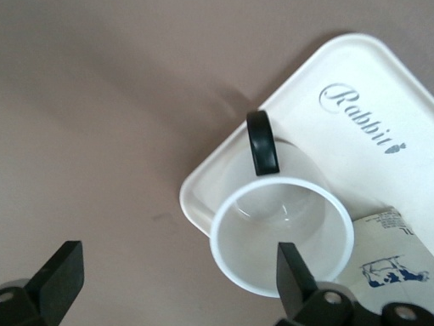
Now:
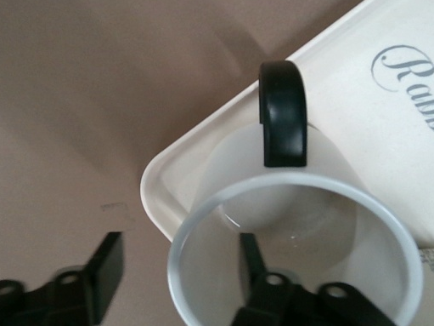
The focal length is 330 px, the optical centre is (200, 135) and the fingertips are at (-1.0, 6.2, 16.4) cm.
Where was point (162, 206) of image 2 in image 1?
[196, 211]
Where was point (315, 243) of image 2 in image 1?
[304, 220]
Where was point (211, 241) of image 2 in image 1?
[234, 228]
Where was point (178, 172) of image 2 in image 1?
[204, 186]
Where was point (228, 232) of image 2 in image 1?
[243, 221]
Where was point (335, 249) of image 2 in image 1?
[315, 223]
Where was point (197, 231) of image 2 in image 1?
[224, 221]
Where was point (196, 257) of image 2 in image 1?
[227, 240]
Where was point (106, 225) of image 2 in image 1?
[158, 231]
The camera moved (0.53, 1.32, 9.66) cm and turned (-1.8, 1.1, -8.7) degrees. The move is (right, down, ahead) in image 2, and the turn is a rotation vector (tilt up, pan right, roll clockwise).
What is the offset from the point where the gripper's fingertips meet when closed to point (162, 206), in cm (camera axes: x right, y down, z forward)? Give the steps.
Match in image 1: (196, 211)
Lens distortion: small
Without the rotation = (196, 211) rotated by (1.8, -1.1, 8.7) degrees = (179, 198)
Parallax in x = 179 - 162 = 17 px
Pixels from centre = 179 - 200 = -21 px
Depth = (focal length * move right - pixels from centre * move ahead) / parallax = (330 * 0.53 - (-21) * 9.66) / 17 = (174.9 - (-202.86)) / 17 = 377.76 / 17 = 22.2 cm
Right of the camera = (x - centre x) * depth / focal length = (162 - 200) * 22.2 / 330 = -2.6 cm
Down from the camera = (y - centre y) * depth / focal length = (206 - 135) * 22.2 / 330 = 4.8 cm
From the fingertips = (right, down, depth) - fingertips = (-2.6, 4.8, 22.2) - (-1.0, 6.2, 16.4) = (-1.6, -1.4, 5.8) cm
Between the fingers? no
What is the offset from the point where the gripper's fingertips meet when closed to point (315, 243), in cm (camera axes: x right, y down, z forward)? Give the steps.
Match in image 1: (304, 220)
Lens distortion: small
Without the rotation = (304, 220) rotated by (1.8, -1.1, 8.7) degrees = (283, 223)
Parallax in x = 283 - 315 = -32 px
Pixels from centre = 283 - 200 = 83 px
Depth = (focal length * move right - pixels from centre * move ahead) / parallax = (330 * 0.53 - 83 * 9.66) / (-32) = (174.9 - 801.78) / (-32) = -626.88 / (-32) = 19.6 cm
Right of the camera = (x - centre x) * depth / focal length = (315 - 200) * 19.6 / 330 = 6.8 cm
Down from the camera = (y - centre y) * depth / focal length = (243 - 135) * 19.6 / 330 = 6.4 cm
From the fingertips = (right, down, depth) - fingertips = (6.8, 6.4, 19.6) - (-1.0, 6.2, 16.4) = (7.8, 0.2, 3.2) cm
Between the fingers? no
